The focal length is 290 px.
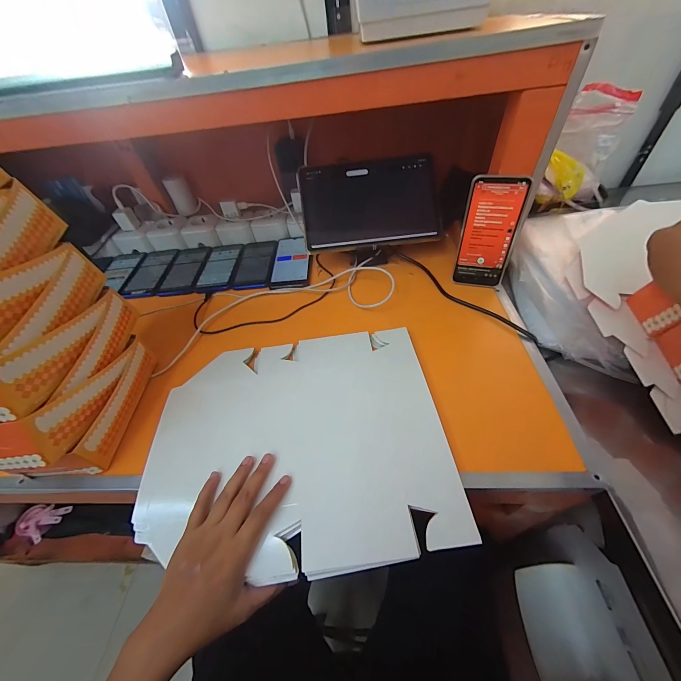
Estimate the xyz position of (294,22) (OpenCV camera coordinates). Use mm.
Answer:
(-84, -581, 538)

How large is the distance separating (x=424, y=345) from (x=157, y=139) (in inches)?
27.77

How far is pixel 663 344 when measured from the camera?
14.45 inches

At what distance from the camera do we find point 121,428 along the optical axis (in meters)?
0.379

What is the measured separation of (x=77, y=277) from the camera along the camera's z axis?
13.38 inches

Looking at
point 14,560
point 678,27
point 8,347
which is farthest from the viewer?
point 14,560

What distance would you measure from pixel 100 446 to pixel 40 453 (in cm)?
5.5

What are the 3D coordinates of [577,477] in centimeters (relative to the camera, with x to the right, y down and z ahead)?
(25.0, 14.4, 30.9)

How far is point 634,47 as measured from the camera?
0.583 metres

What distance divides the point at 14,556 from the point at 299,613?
1.094 meters

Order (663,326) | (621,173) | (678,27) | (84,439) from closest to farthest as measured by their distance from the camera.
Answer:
(84,439)
(663,326)
(678,27)
(621,173)

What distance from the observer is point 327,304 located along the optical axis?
522mm

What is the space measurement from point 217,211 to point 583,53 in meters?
0.686

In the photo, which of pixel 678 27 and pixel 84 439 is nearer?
pixel 84 439

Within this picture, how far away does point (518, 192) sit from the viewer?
42.2cm

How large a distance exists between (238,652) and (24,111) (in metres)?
0.826

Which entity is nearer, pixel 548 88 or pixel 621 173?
pixel 548 88

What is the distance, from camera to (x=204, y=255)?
66.6cm

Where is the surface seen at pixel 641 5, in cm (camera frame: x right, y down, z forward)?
(55.5, -61.8, 54.2)

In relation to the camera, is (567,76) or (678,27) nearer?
(567,76)

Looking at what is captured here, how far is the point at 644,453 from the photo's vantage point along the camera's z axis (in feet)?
1.255

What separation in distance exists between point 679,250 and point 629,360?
0.145 meters

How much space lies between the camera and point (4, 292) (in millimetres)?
267
